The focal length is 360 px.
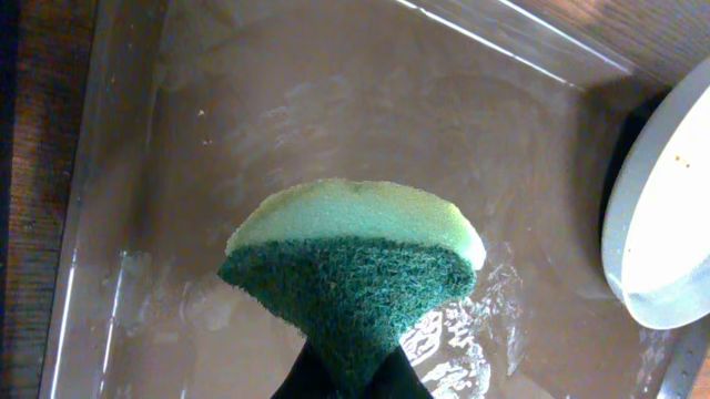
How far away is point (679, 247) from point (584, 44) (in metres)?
0.182

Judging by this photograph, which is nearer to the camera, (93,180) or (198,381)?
(93,180)

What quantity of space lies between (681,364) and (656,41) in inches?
10.06

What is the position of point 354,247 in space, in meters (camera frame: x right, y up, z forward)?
(0.000, -0.009, 0.069)

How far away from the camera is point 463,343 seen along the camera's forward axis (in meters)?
0.190

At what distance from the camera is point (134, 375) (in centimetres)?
12.7

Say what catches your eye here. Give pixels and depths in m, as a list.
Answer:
- mint plate [666, 222]: 0.242 m
- green sponge [355, 249]: 0.069 m
- bare tray [277, 100]: 0.127 m

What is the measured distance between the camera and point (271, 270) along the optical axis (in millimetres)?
73

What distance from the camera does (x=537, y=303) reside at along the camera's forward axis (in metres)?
0.208

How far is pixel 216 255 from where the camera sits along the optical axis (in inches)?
5.11

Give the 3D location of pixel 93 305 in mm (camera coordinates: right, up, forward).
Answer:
(-83, -33, 112)

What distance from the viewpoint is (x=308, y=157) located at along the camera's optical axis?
5.34 inches

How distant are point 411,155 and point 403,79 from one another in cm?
3.1

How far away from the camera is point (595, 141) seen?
0.198 metres

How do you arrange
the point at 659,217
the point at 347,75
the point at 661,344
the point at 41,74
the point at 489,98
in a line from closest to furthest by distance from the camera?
the point at 41,74, the point at 347,75, the point at 489,98, the point at 659,217, the point at 661,344

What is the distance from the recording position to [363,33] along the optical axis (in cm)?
13.4

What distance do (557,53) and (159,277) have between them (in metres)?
0.195

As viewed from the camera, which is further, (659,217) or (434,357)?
(659,217)
